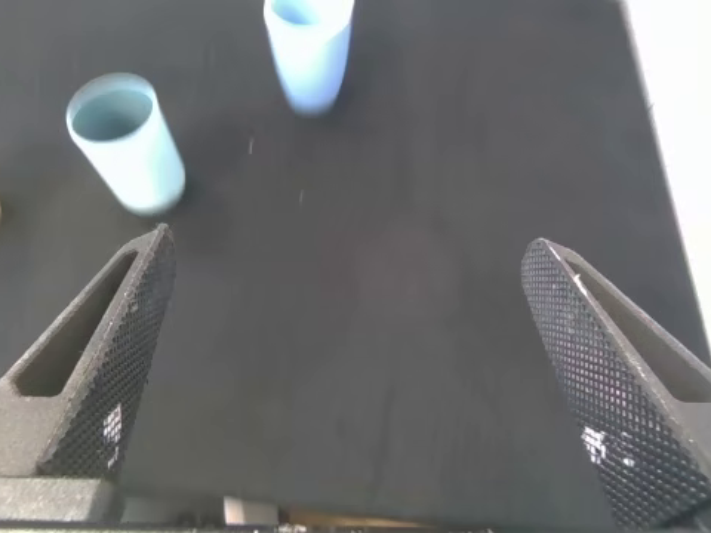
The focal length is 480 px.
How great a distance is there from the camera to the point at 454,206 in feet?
1.483

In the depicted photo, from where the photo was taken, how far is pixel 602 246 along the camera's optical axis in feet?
1.427

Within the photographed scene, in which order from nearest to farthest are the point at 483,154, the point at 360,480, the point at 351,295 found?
the point at 360,480
the point at 351,295
the point at 483,154

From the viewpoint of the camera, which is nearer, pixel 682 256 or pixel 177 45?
pixel 682 256

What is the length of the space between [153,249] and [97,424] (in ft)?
0.148

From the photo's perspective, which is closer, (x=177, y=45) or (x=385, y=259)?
(x=385, y=259)

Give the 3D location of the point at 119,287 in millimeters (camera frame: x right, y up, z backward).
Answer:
(-52, -5, -101)

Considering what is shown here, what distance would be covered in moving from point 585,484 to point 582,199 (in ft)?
0.801

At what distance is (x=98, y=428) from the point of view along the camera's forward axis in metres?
0.079

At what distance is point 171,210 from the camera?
17.43 inches

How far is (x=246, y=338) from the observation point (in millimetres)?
391

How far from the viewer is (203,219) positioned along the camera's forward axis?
439 millimetres

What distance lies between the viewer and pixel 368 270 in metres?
0.421

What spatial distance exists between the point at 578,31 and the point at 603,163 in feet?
0.609

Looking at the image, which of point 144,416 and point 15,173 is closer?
point 144,416

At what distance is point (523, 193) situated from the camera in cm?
45.9

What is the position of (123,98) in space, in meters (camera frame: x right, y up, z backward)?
(-0.195, 0.141, -0.388)

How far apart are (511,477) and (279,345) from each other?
0.649 feet

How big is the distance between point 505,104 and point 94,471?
51.3 centimetres

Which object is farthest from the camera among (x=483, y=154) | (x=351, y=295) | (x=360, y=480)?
(x=483, y=154)

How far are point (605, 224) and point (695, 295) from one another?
3.50 inches

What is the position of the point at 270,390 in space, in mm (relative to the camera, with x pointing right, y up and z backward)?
(-67, -97, -374)

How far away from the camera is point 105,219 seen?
1.431 ft
